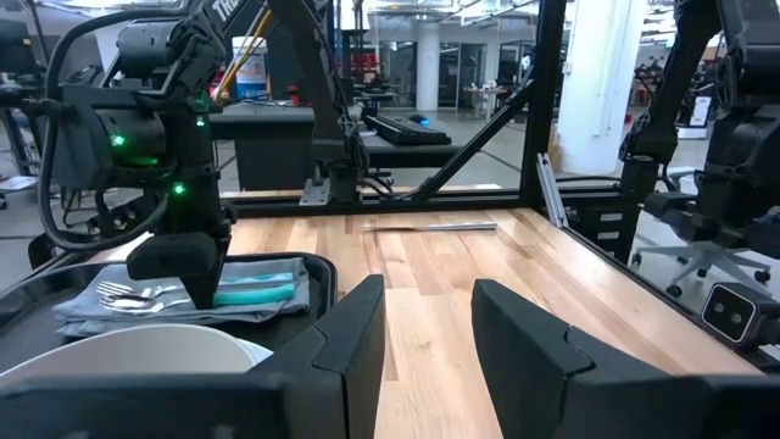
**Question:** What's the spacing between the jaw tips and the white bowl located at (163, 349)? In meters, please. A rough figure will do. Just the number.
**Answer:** 0.25

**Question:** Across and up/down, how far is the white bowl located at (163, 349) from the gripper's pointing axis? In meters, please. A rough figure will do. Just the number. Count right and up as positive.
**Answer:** [-0.17, -0.12]

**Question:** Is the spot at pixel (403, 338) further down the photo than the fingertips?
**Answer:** yes

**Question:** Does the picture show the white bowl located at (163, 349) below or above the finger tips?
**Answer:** below

